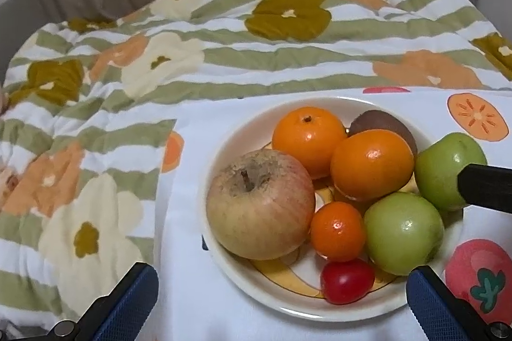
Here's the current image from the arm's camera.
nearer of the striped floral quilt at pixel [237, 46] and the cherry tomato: The cherry tomato.
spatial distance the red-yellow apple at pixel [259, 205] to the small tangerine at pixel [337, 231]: 47 millimetres.
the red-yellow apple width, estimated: 67 millimetres.
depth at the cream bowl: 176 millimetres.
